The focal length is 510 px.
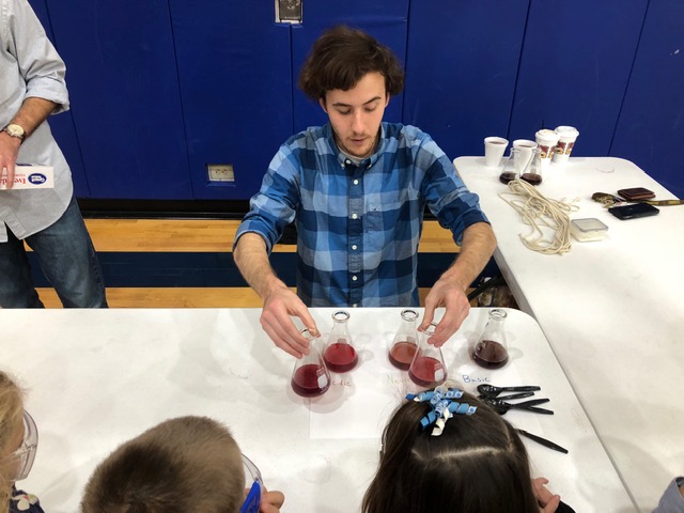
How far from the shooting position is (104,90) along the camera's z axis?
9.84ft

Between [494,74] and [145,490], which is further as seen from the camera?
[494,74]

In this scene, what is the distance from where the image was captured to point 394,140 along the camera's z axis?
1.50 metres

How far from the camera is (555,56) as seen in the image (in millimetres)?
2957

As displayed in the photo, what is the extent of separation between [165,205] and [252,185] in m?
0.62

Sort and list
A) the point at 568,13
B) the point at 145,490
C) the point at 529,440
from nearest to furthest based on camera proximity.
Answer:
the point at 145,490 → the point at 529,440 → the point at 568,13

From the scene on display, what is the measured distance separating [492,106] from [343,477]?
8.86ft

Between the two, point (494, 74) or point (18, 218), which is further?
point (494, 74)

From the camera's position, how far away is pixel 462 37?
289 centimetres

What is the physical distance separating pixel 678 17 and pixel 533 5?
0.83 meters

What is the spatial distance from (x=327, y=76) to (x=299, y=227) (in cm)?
49

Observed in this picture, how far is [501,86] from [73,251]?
2.48 m

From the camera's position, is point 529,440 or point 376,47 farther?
point 376,47

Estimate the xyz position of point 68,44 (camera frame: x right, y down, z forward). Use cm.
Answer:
(-155, -120, 287)

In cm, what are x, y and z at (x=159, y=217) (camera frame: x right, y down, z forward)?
(-122, -26, 339)

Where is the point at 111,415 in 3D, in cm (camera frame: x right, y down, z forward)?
(-46, 32, 102)

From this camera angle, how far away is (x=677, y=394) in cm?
111

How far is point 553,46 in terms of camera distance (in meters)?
2.93

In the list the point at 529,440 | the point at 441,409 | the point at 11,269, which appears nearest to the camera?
the point at 441,409

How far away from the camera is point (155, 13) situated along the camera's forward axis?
281 centimetres

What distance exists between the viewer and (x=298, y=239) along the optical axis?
5.38ft

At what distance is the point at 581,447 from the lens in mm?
972

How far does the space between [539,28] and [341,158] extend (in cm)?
206
